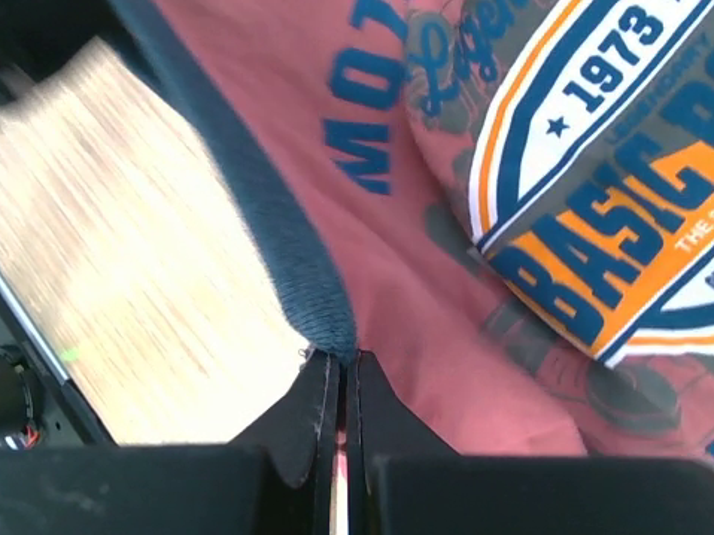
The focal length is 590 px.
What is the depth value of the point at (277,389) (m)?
0.297 m
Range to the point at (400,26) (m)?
0.221 m
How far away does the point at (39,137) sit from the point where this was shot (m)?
0.381 m
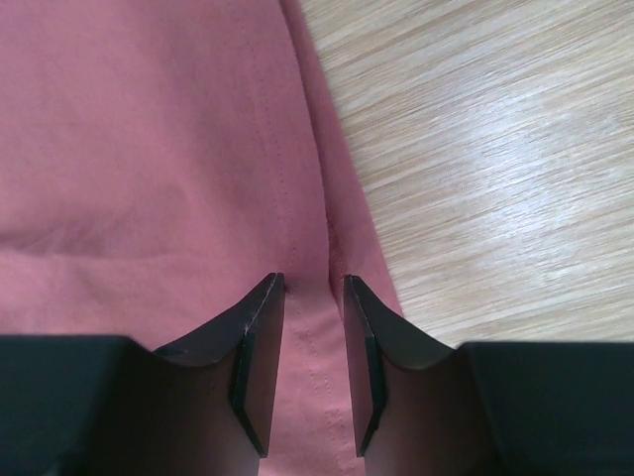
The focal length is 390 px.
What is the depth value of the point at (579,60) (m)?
0.125 m
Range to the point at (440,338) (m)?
0.168 m
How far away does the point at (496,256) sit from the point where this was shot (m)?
0.152 m
